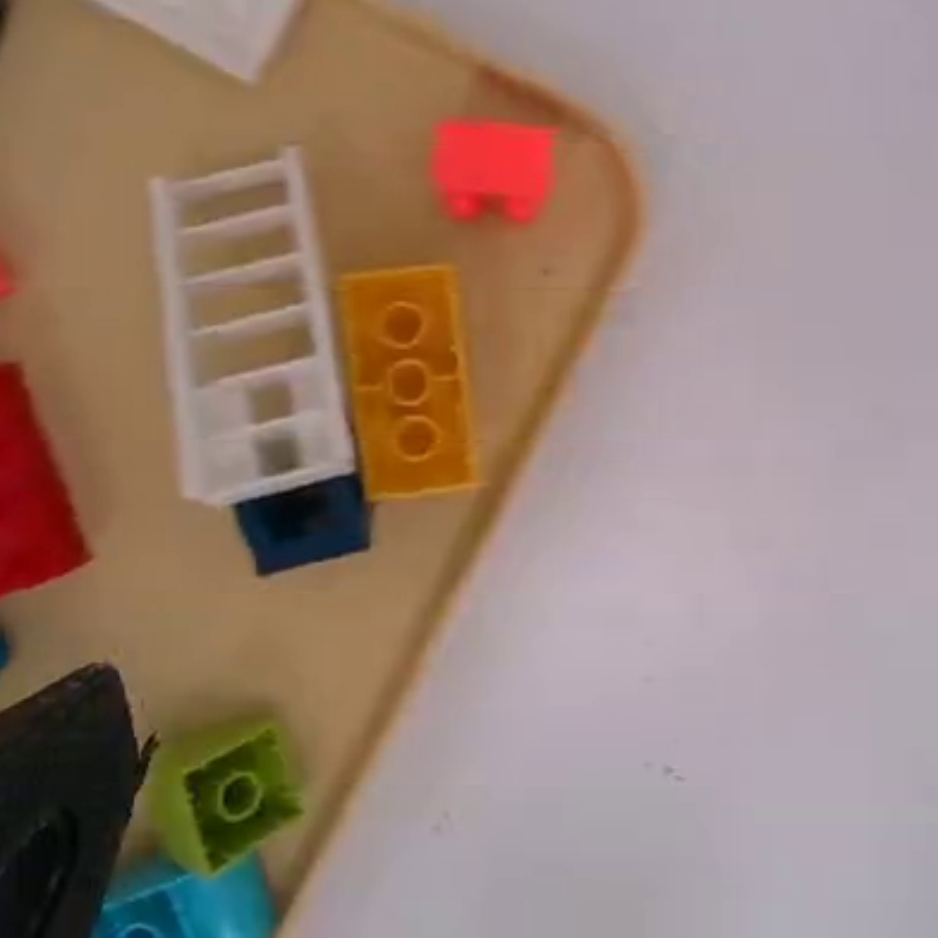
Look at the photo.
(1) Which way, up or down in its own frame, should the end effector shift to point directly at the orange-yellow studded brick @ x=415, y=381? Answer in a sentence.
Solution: To aim directly at the orange-yellow studded brick @ x=415, y=381, the end effector must shift, in its own frame, down.
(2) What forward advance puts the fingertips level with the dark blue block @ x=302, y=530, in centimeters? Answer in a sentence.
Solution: Along the gripper's pointing direction, the dark blue block @ x=302, y=530 lies ahead of the fingertips by 14.1 centimeters.
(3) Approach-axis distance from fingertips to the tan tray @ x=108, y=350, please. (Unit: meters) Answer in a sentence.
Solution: To be level with the tan tray @ x=108, y=350, the gripper must still advance 0.186 meters.
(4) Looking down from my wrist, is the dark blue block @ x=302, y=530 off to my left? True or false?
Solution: True.
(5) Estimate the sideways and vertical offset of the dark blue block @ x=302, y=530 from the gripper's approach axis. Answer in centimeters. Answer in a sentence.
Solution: The in-plane displacement from the gripper axis to the dark blue block @ x=302, y=530 amounts to 7.7 centimeters left and 7.9 centimeters down.
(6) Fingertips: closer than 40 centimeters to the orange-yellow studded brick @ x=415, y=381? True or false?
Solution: True.
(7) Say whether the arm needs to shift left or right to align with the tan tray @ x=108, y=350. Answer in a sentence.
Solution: Measured against the claw, the tan tray @ x=108, y=350 lies left.
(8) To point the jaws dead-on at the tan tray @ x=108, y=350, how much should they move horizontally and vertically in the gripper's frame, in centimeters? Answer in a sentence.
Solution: To center the tan tray @ x=108, y=350 on the tool axis, the gripper moves 14.4 centimeters left and 4.5 centimeters down.
